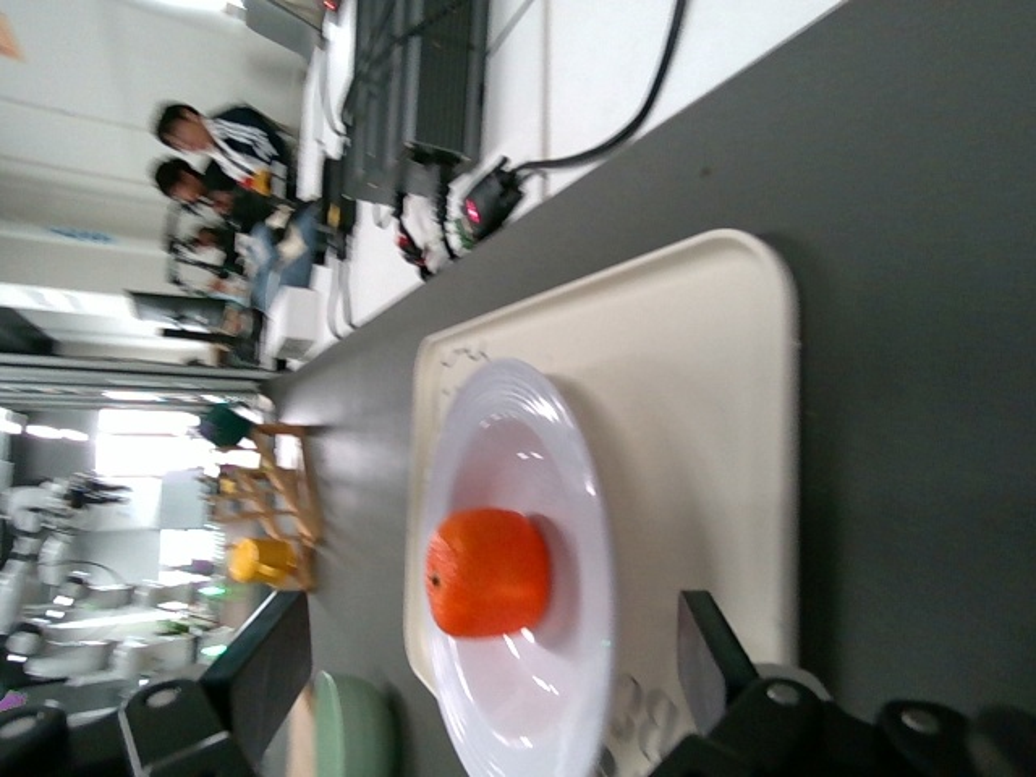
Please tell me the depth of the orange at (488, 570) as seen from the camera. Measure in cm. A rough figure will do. 31 cm
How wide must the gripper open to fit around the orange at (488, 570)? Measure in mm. 66 mm
